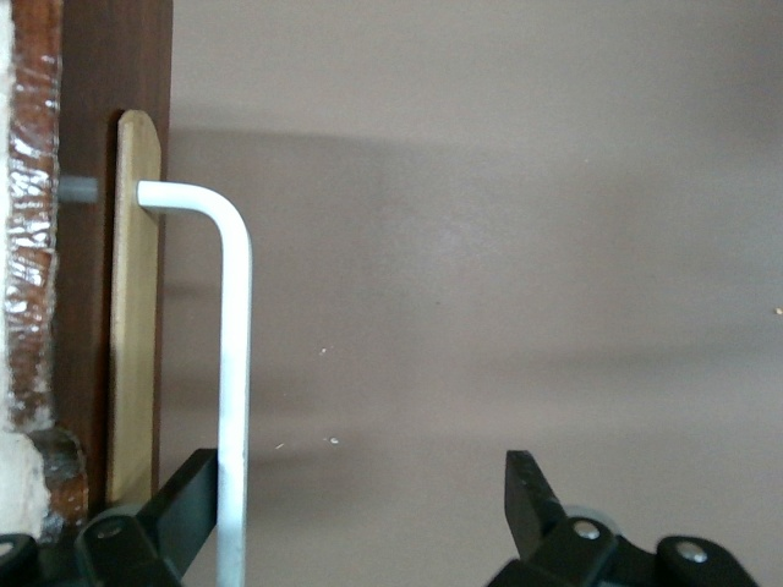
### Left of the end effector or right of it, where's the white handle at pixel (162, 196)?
Left.

